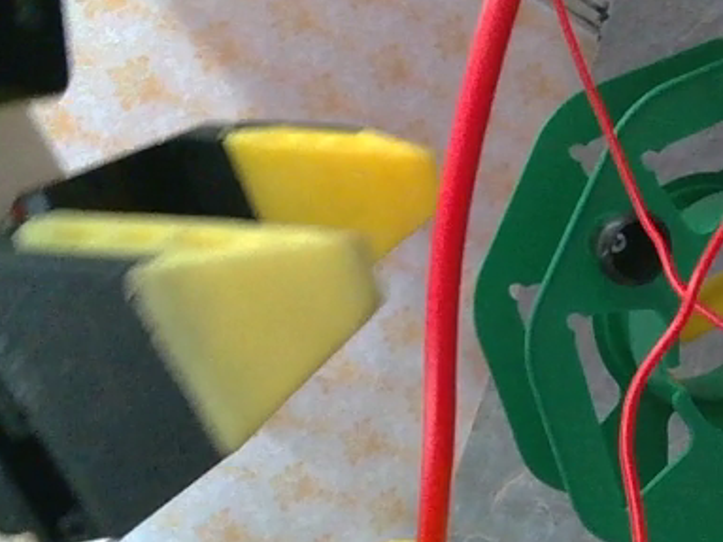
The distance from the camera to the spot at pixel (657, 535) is 34.1 centimetres.
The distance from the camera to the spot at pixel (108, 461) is 13.4 centimetres.
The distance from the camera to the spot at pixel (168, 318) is 12.0 centimetres.
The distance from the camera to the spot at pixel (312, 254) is 12.7 centimetres.
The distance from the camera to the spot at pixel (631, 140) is 29.6 centimetres.
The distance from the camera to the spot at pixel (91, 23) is 78.9 centimetres.
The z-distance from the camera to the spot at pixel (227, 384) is 12.3 centimetres.
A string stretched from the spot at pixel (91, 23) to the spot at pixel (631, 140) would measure 65.3 centimetres.
